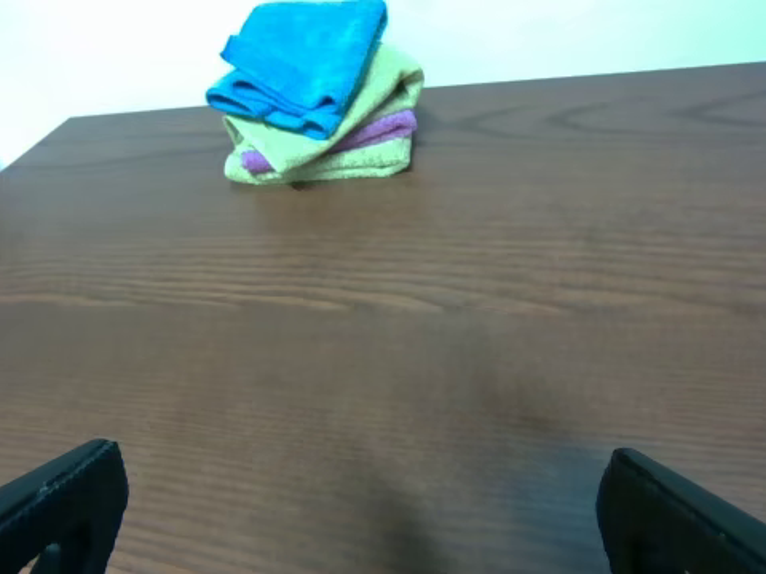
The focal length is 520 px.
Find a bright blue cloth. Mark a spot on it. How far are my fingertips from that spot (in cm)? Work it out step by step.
Where the fingertips would meet: pixel (353, 471), depth ≈ 9.5 cm
Bright blue cloth: pixel (299, 53), depth ≈ 42.9 cm
Forward = object depth − fingertip depth = 42.9 − 9.5 = 33.4 cm
Right of the fingertips ≈ -4.9 cm
Down from the fingertips ≈ -22.9 cm
Straight-line distance = √(forward² + right² + down²) = √(33.4² + (-4.9)² + (-22.9)²) = 40.8 cm
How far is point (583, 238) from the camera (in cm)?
35.1
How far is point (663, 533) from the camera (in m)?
0.076
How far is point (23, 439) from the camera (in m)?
0.297
